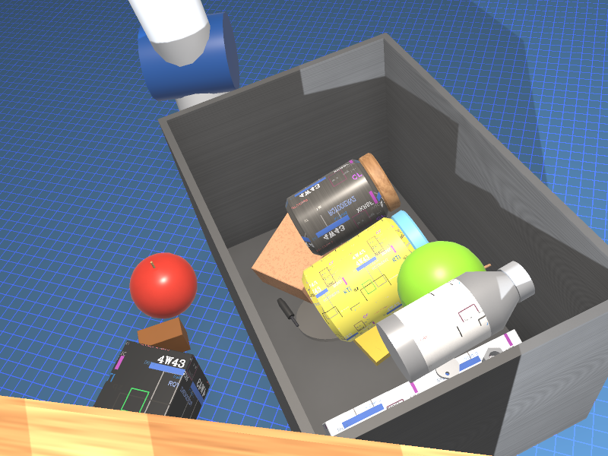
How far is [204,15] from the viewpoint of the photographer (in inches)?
28.69

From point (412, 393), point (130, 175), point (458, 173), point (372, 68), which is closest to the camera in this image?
point (412, 393)

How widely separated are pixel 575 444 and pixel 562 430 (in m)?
0.016

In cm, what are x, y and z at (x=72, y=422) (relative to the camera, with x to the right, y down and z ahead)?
(-12.0, 10.1, 32.4)

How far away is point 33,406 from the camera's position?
0.333 m

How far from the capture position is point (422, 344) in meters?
0.452

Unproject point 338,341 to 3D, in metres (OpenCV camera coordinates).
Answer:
(0.038, 0.125, 0.683)

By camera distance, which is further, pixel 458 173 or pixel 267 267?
pixel 267 267

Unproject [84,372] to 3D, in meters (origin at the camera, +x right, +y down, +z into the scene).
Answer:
(-0.248, 0.163, 0.704)

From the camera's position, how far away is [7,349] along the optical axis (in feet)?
2.424

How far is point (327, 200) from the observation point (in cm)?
64.0

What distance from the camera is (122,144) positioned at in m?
0.954

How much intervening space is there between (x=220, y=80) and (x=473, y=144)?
0.344 meters

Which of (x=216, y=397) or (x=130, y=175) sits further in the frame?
(x=130, y=175)

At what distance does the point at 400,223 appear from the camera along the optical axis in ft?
1.966

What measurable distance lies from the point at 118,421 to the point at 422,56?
823mm

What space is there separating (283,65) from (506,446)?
69.9cm

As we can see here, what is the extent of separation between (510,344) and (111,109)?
73.0 cm

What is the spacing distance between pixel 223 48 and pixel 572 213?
0.456 metres

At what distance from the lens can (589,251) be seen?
47.0 cm

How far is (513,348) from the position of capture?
0.416 metres

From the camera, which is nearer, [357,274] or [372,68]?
[357,274]

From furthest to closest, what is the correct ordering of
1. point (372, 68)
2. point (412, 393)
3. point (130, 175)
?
1. point (130, 175)
2. point (372, 68)
3. point (412, 393)
